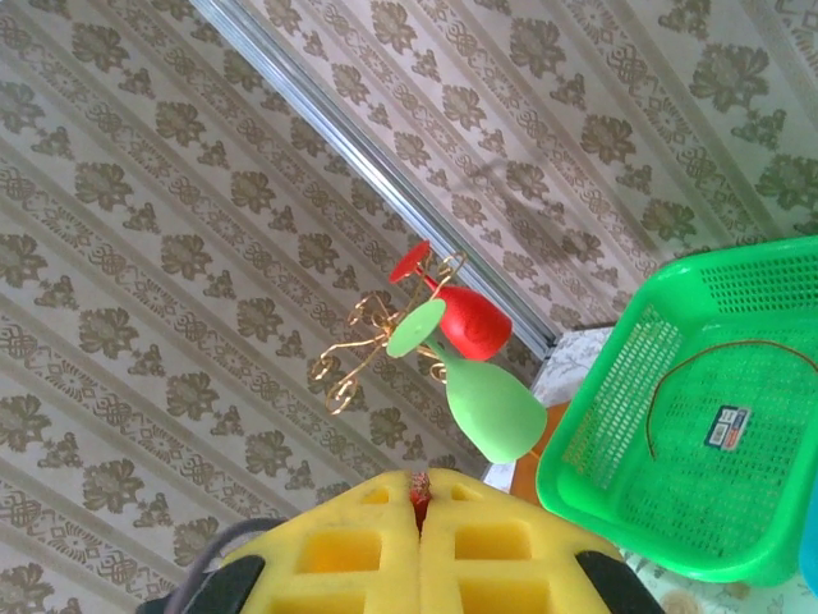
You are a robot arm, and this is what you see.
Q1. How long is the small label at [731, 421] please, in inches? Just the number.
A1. 2.0

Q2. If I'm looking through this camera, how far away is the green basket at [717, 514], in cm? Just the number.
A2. 48.9

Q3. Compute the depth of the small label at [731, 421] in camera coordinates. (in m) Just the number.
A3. 0.544

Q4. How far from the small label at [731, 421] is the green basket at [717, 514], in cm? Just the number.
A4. 10.8

